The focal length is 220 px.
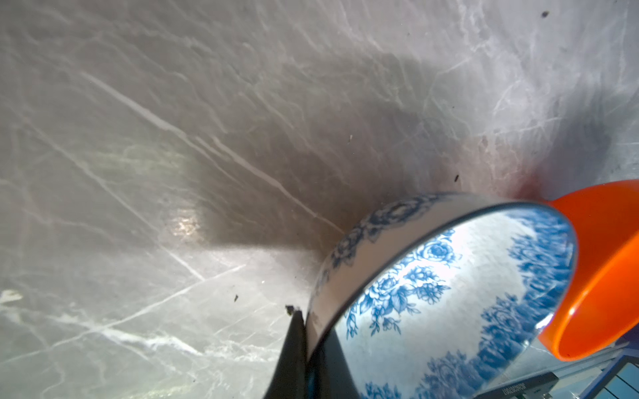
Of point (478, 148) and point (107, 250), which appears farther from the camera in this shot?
point (478, 148)

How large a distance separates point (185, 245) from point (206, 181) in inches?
1.23

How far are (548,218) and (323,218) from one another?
0.289 ft

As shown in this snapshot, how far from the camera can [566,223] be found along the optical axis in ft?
0.267

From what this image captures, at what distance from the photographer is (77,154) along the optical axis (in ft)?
0.257

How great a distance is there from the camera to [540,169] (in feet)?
0.490

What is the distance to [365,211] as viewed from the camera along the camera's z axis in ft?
0.404

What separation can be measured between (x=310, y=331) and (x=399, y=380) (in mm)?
89

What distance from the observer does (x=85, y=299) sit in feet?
0.326

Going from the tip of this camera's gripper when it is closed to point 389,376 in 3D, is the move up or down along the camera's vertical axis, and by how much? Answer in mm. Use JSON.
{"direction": "down", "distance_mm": 43}

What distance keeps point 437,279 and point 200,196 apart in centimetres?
13.4

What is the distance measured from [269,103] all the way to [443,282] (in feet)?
0.426

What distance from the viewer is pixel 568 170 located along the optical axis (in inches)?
6.24

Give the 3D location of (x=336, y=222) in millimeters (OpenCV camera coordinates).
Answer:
(13, 13, 120)

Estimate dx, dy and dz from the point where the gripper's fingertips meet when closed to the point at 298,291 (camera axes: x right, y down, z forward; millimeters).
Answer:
(-7, 2, 38)

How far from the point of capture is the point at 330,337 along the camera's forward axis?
7.4 centimetres

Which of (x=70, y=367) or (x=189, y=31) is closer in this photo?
(x=189, y=31)

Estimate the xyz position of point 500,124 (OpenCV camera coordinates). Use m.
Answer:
(0.106, -0.038, 0.126)

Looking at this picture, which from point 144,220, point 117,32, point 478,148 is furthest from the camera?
point 478,148

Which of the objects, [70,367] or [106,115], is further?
[70,367]

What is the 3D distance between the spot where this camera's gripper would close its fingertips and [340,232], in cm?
4.7

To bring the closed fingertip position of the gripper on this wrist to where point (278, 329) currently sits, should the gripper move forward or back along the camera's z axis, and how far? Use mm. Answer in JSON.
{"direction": "forward", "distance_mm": 46}

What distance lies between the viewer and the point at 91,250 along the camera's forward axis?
9.2cm

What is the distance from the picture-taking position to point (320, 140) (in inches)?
3.96

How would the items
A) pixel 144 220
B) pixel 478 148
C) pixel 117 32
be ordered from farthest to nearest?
pixel 478 148, pixel 144 220, pixel 117 32

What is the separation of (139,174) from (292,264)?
0.080 m

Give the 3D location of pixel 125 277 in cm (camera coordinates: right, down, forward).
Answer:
(-8.4, 3.4, 10.0)
